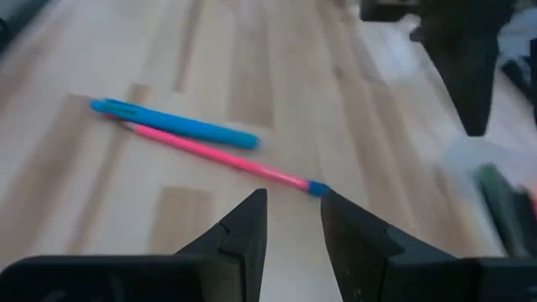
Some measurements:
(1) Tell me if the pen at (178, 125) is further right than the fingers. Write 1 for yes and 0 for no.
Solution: 0
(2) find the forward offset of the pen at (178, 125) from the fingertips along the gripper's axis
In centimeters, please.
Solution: 11.9
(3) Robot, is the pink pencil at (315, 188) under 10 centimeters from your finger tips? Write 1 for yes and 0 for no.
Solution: 0
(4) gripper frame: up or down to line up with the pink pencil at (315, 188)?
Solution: down
